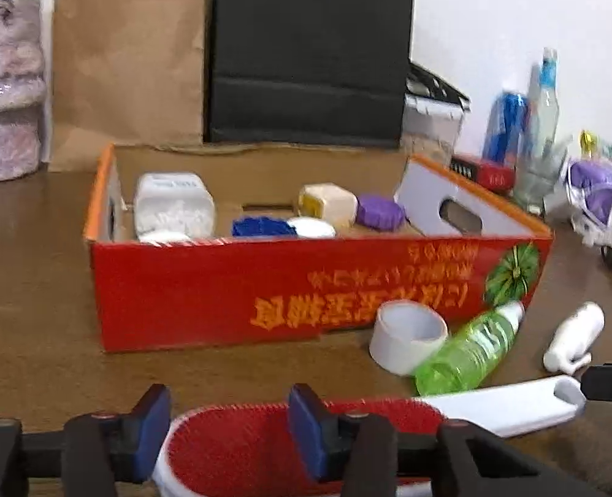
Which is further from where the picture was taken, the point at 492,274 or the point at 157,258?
the point at 492,274

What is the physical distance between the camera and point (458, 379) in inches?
9.11

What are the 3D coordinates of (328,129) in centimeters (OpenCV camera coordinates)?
(3.1, -15.3, 57.8)

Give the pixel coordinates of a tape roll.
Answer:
[408,335]

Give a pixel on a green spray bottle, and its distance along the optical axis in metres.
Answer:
(469, 348), 0.244 metres

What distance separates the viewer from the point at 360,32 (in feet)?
1.756

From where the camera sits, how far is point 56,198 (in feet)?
1.461

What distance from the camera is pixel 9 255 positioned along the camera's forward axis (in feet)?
1.052

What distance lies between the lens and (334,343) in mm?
279

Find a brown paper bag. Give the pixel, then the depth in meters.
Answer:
[129,62], 0.515 meters

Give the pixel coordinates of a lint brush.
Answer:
(233,449)

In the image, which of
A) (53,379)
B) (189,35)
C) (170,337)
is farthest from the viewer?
(189,35)

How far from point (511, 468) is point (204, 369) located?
0.191 metres

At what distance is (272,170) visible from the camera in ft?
1.516

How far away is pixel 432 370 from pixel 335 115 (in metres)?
0.406

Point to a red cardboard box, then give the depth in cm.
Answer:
(294, 289), 25.7 cm

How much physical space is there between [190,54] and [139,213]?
27.5 centimetres

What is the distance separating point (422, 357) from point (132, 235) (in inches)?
10.38

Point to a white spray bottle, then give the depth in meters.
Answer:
(573, 335), 0.283 meters

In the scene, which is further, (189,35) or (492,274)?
(189,35)

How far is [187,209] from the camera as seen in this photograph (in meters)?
0.369

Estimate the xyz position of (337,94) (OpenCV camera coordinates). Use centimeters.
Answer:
(4.4, -19.5, 56.2)

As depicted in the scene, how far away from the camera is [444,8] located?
65.4 centimetres
